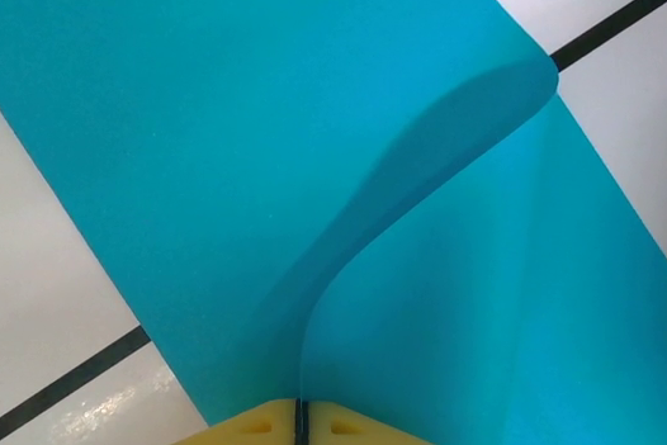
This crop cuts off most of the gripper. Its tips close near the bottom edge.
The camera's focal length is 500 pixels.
The teal paper sheet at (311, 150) is located 5 centimetres from the end effector's fingertips.
